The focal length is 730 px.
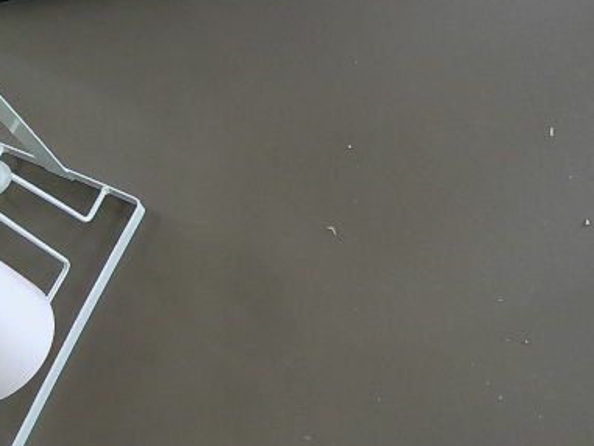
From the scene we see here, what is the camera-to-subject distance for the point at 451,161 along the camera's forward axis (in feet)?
1.686

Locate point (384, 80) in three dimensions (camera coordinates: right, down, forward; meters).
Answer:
(0.065, -0.105, 0.535)

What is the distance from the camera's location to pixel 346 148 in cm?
51.9

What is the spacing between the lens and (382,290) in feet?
1.592

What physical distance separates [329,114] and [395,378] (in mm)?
194

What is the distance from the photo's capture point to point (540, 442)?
1.480 feet

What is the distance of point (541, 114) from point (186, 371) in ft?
1.018

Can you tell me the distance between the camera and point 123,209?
0.507m

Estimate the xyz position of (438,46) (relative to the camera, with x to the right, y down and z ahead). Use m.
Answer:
(0.107, -0.133, 0.543)

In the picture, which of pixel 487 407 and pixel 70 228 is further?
pixel 70 228

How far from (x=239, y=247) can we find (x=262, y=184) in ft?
0.157

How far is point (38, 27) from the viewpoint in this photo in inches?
21.91

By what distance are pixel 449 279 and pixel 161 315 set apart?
19.4cm

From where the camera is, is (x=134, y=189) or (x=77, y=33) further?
(x=77, y=33)

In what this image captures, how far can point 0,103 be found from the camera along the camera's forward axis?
1.342 ft

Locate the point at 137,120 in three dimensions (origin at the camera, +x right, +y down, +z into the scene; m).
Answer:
(-0.113, -0.073, 0.530)

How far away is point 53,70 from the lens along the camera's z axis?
544mm

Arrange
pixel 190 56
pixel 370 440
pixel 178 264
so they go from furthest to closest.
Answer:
1. pixel 190 56
2. pixel 178 264
3. pixel 370 440

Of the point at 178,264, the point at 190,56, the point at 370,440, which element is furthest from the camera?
the point at 190,56

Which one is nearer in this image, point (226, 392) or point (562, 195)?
point (226, 392)

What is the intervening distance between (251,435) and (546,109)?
1.019 feet

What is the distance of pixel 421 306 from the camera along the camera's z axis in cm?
48.1

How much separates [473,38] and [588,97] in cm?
9.6
